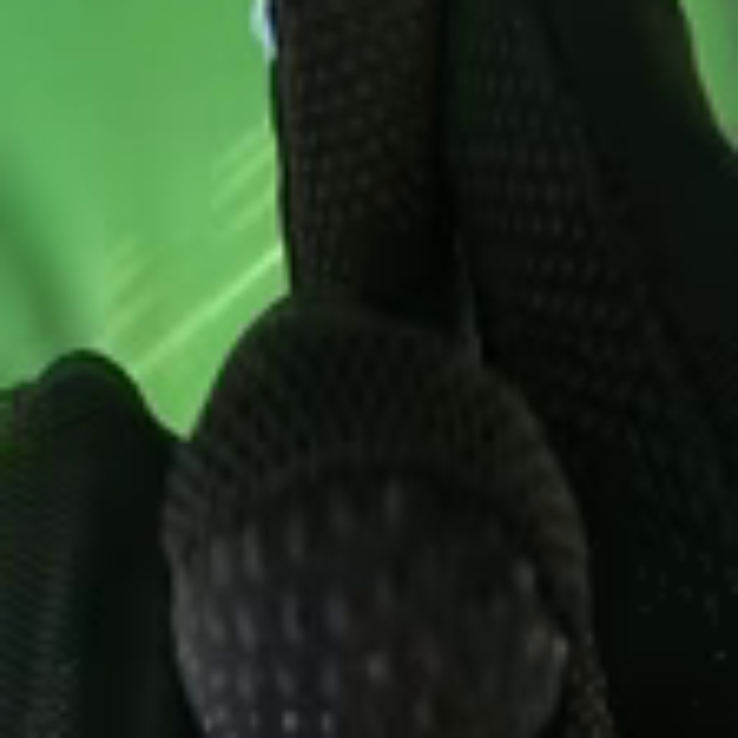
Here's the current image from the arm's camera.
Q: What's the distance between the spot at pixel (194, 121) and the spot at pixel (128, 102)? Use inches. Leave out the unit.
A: 4.3
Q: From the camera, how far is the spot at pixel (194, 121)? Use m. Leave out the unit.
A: 1.211
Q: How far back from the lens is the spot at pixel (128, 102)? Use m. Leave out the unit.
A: 1.202
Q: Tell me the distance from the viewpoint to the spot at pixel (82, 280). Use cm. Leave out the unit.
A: 125.6
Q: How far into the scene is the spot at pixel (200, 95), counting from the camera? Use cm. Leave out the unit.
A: 120.3
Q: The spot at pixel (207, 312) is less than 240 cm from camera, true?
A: Yes.
